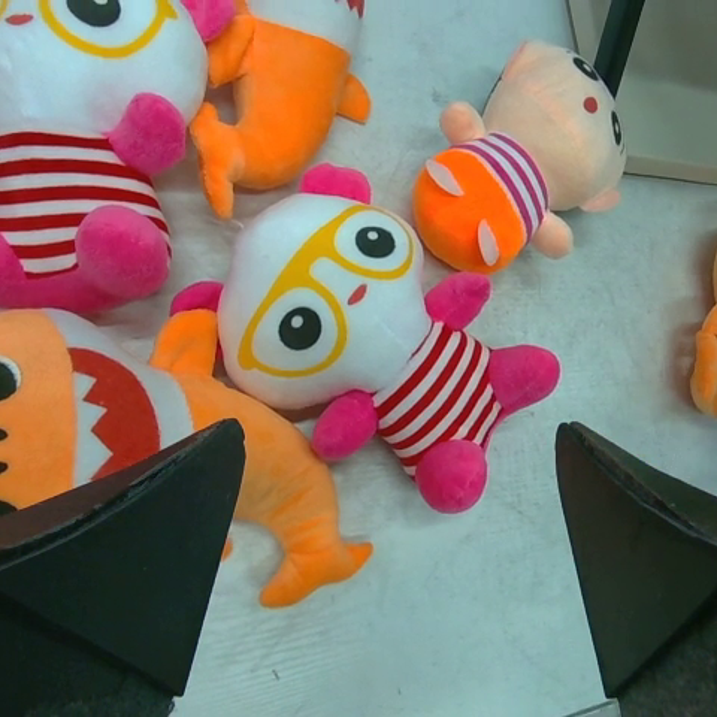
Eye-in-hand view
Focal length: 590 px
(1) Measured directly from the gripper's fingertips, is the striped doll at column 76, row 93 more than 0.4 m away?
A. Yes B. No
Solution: B
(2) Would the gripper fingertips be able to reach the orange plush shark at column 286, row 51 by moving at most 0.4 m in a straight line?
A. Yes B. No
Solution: A
